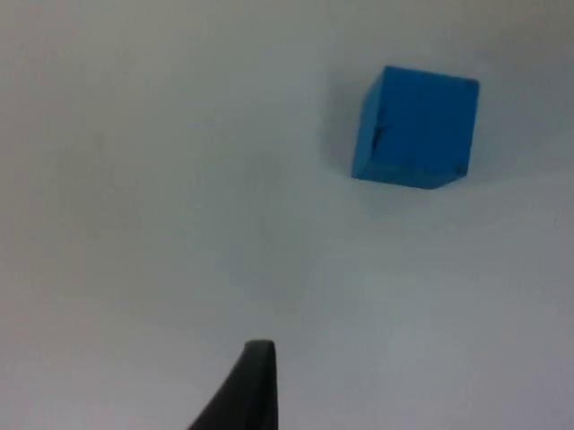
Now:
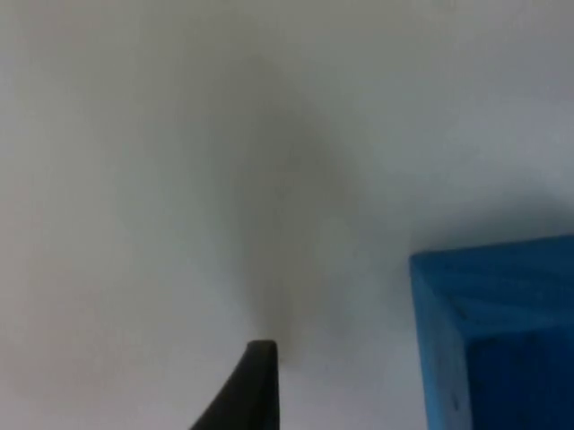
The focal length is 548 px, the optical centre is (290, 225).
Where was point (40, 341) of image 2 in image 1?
[213, 94]
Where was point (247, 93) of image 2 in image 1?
[327, 29]
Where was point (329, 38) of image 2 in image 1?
[361, 20]
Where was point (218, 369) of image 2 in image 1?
[282, 127]
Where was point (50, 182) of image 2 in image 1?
[241, 36]
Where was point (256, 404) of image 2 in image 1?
on the gripper
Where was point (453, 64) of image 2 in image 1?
[401, 42]
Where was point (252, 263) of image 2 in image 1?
[309, 89]
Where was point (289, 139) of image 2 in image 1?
[337, 49]
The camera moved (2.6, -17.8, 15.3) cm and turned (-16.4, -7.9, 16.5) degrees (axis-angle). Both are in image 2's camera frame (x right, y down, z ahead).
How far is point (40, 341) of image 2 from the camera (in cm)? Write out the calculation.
Same point in image 1: (213, 94)
Lens distortion: small
With the camera's turn undone = (213, 94) rotated by (16.4, 7.9, -16.5) degrees = (223, -63)
Shift in y = -63 - 341 = -404 px
Pixels from centre = -63 - 225 = -288 px
Depth = (focal length * move down - pixels from centre * move ahead) / shift = (548 * (-17.8) - (-288) * 15.3) / (-404) = (-9754.4 - (-4406.4)) / (-404) = -5348 / (-404) = 13.2 cm
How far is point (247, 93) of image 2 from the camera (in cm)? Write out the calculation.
Same point in image 1: (327, 29)
Lens distortion: small
With the camera's turn undone = (327, 29) rotated by (16.4, 7.9, -16.5) degrees = (323, -192)
Shift in y = -192 - 93 = -285 px
Pixels from centre = -192 - 225 = -417 px
Depth = (focal length * move down - pixels from centre * move ahead) / shift = (548 * (-17.8) - (-417) * 15.3) / (-285) = (-9754.4 - (-6380.1)) / (-285) = -3374.3 / (-285) = 11.8 cm
